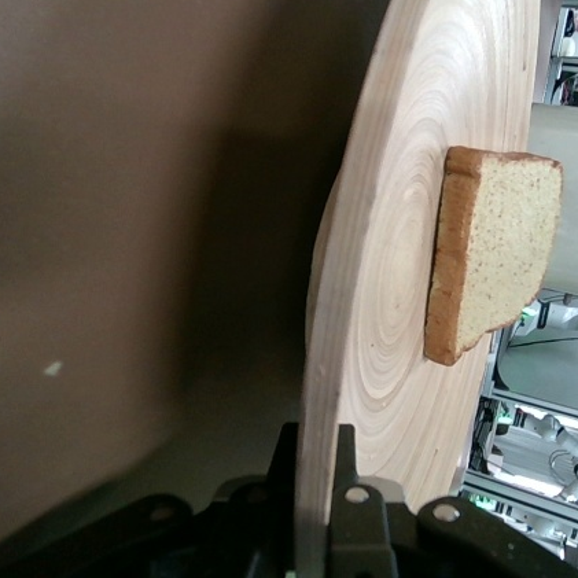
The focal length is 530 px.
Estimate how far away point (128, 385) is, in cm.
11.6
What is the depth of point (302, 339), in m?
0.203
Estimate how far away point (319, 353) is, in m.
0.098
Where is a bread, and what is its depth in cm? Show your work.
Pixel: (501, 197)
Edges: (484, 334), (506, 153)
Size in the image = sqrt((506 - 484)**2 + (334 - 153)**2) = 182 px
Real size ~ 8.0 cm
Depth = focal length * real size / size in the image = 530 * 8.0 / 182 = 23.3 cm
